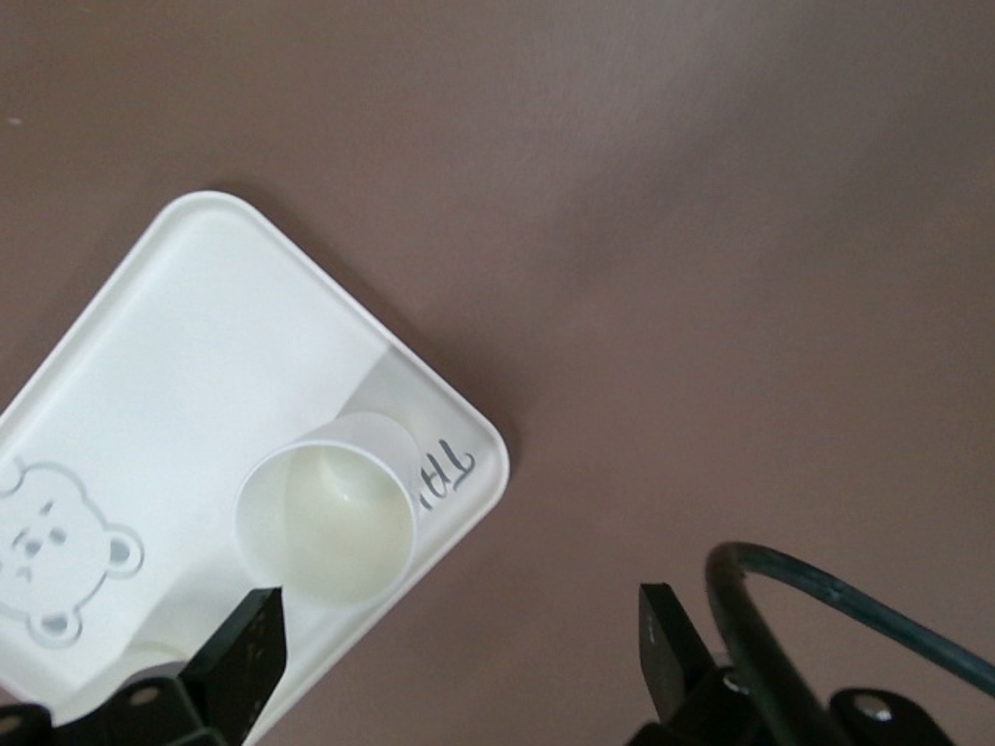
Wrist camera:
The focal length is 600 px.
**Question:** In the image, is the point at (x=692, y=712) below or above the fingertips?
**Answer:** Below.

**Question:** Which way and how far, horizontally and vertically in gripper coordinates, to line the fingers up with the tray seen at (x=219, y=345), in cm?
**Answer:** 13.5 centimeters left / 5.7 centimeters up.

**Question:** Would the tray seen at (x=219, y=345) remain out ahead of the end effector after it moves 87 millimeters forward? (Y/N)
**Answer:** Y.

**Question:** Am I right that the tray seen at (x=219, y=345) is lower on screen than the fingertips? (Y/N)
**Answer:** N.

